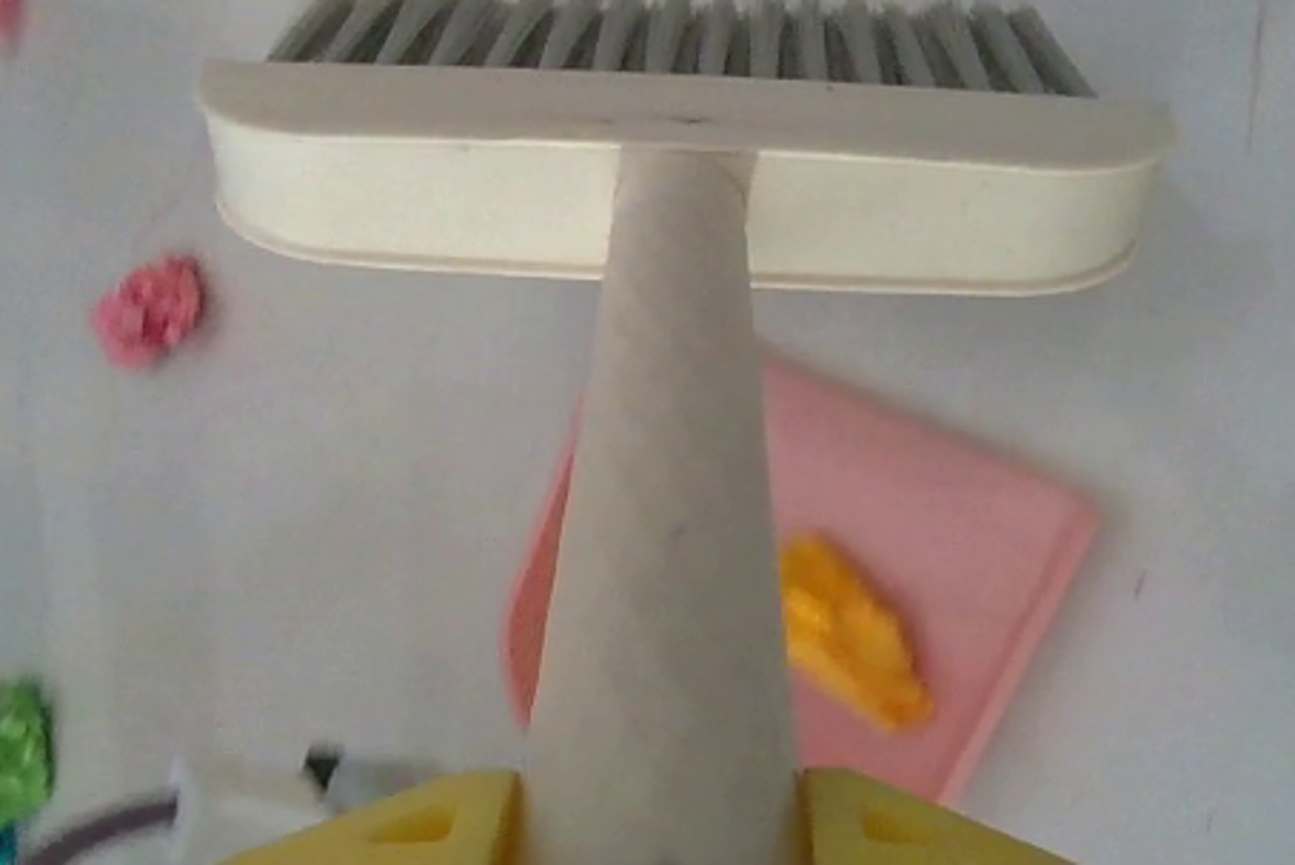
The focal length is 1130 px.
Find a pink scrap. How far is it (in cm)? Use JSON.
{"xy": [146, 315], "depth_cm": 43.4}
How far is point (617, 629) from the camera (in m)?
0.094
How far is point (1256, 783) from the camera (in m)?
0.249
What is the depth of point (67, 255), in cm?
51.3
